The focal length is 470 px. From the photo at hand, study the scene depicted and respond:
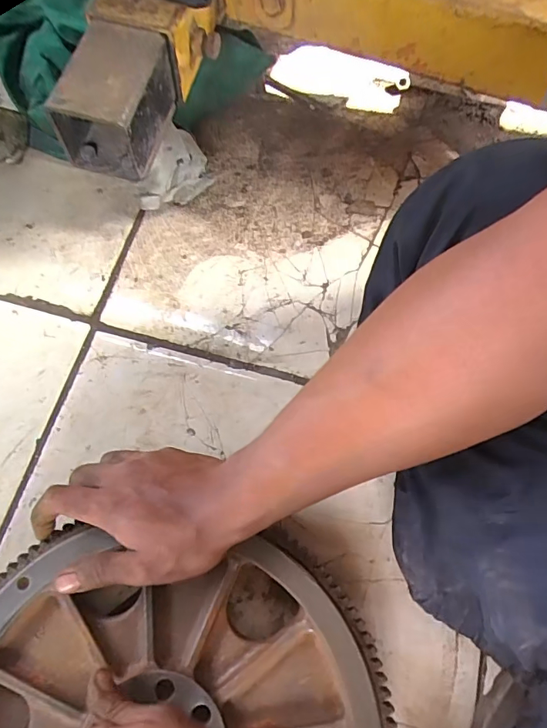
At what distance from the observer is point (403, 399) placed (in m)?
0.22

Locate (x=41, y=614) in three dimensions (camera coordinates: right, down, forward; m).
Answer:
(-0.168, 0.182, 0.342)

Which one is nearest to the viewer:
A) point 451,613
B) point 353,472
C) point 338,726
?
point 353,472

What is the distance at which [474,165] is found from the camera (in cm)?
26.0

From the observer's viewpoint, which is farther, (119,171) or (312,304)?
(312,304)

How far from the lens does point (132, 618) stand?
1.135 ft

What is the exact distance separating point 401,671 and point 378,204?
440 mm

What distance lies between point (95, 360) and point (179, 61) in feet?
0.88

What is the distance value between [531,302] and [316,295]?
30.4 cm

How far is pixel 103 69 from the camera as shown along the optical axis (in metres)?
0.35

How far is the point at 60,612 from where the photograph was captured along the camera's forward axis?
1.129ft

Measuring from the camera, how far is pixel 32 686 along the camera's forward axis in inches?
12.79

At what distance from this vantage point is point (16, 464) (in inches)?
16.12

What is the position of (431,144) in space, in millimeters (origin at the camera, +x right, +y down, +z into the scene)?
(181, -253, 542)

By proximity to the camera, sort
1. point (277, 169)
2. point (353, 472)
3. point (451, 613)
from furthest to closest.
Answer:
point (277, 169) → point (451, 613) → point (353, 472)

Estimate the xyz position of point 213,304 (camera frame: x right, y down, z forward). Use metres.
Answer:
(-0.060, -0.060, 0.472)

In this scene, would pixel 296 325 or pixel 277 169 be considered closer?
pixel 296 325

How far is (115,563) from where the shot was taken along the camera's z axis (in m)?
0.31

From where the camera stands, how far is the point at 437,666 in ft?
1.22

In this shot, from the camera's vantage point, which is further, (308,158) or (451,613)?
(308,158)

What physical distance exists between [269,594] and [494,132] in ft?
1.84

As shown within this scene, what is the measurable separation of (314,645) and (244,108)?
0.54 meters

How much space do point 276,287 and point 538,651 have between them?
0.36m
